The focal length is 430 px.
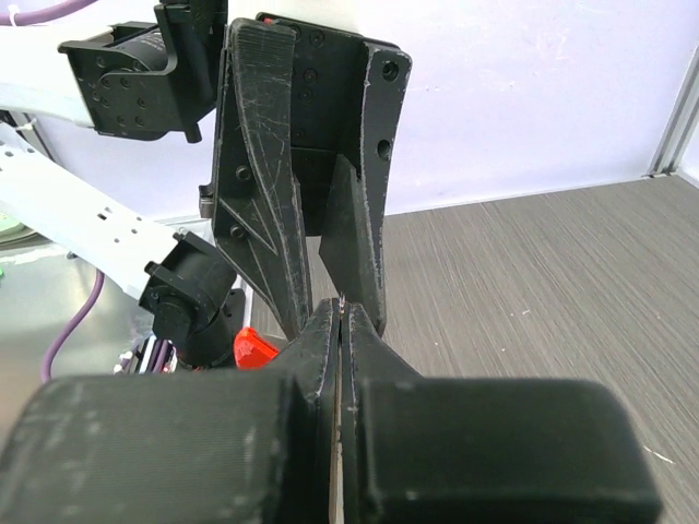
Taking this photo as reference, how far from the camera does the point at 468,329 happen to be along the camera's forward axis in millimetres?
498

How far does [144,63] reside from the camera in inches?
9.32

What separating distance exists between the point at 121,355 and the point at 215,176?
16.14 inches

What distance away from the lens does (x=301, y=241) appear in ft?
0.55

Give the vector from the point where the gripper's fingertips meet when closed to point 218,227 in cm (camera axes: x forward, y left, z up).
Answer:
(4.8, 5.8, 3.4)

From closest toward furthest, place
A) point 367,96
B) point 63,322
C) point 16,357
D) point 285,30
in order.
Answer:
point 285,30 < point 367,96 < point 16,357 < point 63,322

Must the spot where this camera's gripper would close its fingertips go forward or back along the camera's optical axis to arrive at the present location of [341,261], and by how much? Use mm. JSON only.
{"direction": "forward", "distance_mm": 46}

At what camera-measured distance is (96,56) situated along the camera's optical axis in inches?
9.31

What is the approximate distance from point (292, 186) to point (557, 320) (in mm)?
433

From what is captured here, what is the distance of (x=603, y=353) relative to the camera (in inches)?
17.91

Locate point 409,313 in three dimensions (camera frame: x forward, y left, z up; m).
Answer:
(0.525, -0.071, -0.064)

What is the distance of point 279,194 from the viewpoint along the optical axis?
0.537 feet

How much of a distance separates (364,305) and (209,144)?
56.6cm

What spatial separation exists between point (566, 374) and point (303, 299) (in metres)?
0.38

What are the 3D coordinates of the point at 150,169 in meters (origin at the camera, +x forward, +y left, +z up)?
(0.667, 0.315, 0.144)

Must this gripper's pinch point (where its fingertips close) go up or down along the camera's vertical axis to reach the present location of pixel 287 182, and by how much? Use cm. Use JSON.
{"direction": "up", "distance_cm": 4.8}

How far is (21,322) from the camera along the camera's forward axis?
0.58 m

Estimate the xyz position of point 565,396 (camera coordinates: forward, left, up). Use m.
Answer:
(0.033, -0.017, -0.011)

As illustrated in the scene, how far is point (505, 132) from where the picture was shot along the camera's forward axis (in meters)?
0.69

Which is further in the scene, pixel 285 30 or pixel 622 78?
pixel 622 78

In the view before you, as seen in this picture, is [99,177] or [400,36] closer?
[400,36]

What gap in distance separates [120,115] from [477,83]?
1.735ft

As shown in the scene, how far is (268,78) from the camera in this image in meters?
0.16

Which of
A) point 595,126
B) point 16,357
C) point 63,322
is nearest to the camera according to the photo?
point 16,357

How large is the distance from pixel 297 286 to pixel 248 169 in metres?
0.06

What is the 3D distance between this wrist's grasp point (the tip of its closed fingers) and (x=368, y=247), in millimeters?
37
